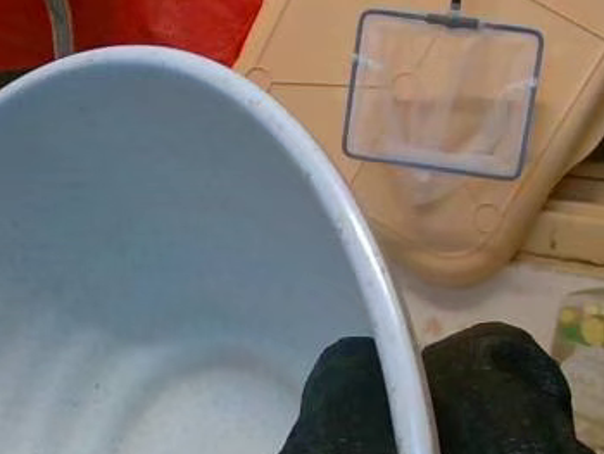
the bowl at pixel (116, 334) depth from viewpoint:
164mm.
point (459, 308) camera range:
544mm.
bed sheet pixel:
Not in the image.
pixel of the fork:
No fork in view.
